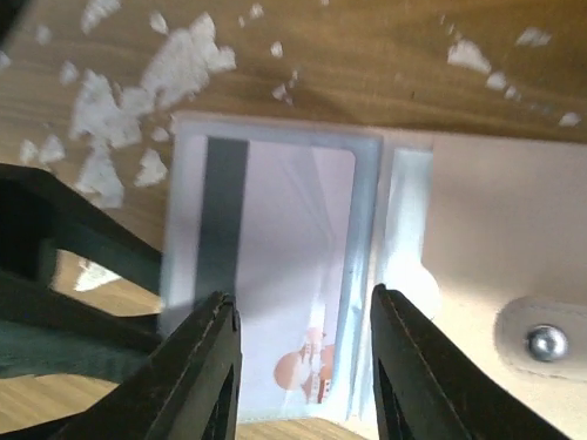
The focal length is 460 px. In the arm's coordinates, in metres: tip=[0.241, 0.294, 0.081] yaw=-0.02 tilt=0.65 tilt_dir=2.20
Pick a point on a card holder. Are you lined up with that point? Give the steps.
Card holder: at (514, 241)
Where the gripper would land if it went straight down: (379, 270)
Offset right in the image ≈ 0.040 m
Offset up in the image ≈ 0.010 m
Image right, in the arm's axes = (cos(yaw), sin(yaw)) = (cos(-0.02), sin(-0.02)) = (1.000, -0.020)
Image up, in the arm's axes = (-sin(yaw), cos(yaw)) = (0.020, 1.000)
Move = offset right * image right + offset up * image up = 0.040 * (1.000, -0.020) + 0.010 * (0.020, 1.000) = (0.040, 0.009) m
Goal = tip + move = (0.241, 0.294) + (0.040, 0.009) = (0.281, 0.303) m
Distance to move = sqrt(0.040^2 + 0.009^2) = 0.041 m
Lined up (within 0.02 m)? 0.041 >= 0.02, so no
